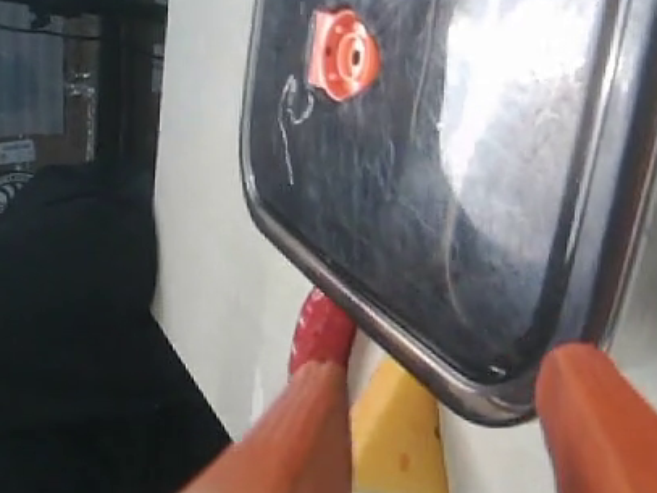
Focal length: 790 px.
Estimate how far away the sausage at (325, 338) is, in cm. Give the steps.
Physical span ≈ 3.0 cm
Opposite edges: (294, 329), (350, 345)
Apparent span = √((350 − 294)² + (345 − 329)²) = 58 px
Distance = focal length × physical span ÷ apparent span = 790 × 3.0 ÷ 58 = 40.9 cm
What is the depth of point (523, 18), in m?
0.178
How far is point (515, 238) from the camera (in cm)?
17.8
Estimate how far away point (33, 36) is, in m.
1.701
